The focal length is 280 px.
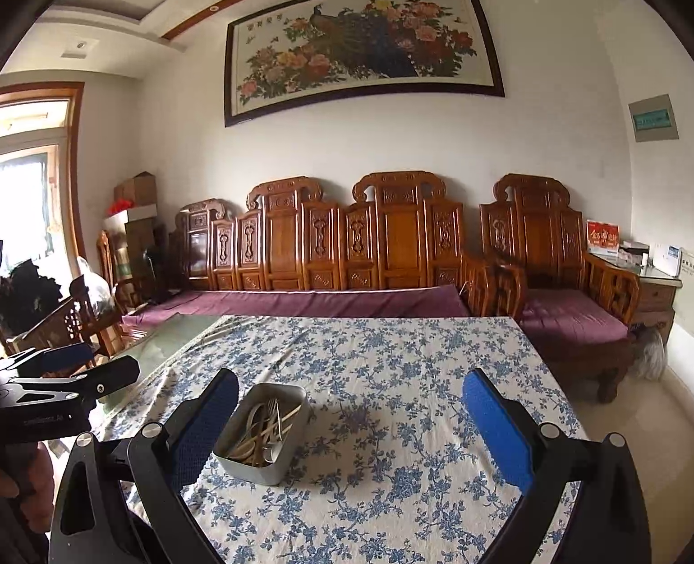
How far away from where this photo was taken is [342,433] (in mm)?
453

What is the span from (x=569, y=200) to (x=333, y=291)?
155.1 centimetres

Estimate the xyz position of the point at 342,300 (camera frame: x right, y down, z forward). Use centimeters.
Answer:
(-2.3, 9.3, 138.7)

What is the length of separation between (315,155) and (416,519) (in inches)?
67.29

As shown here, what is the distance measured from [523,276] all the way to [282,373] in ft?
2.822

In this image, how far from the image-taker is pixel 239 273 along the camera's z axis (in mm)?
1735

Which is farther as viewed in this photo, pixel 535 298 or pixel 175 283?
pixel 175 283

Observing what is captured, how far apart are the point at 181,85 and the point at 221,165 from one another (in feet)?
3.202

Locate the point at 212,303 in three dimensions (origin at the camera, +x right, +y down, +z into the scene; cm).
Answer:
(-80.3, 12.1, 152.2)

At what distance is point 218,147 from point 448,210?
1584 millimetres

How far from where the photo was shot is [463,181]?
140.3 cm

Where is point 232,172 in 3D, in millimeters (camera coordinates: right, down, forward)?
(-785, -758, 1693)

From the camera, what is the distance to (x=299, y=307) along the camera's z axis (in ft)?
4.429

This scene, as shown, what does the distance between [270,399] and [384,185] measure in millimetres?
1279

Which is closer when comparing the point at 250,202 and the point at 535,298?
the point at 535,298

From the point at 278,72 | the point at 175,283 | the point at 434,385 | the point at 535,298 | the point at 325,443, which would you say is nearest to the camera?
the point at 325,443

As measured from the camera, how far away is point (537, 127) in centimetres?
117.8

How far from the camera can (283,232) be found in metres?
1.646

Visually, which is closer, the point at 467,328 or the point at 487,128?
the point at 467,328

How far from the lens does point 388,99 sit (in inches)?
53.55

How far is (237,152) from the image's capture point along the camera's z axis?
1647mm

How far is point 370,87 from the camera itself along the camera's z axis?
1343 mm

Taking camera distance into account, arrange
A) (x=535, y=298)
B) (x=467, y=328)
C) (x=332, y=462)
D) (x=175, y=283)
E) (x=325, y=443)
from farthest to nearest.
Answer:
(x=175, y=283) → (x=535, y=298) → (x=467, y=328) → (x=325, y=443) → (x=332, y=462)
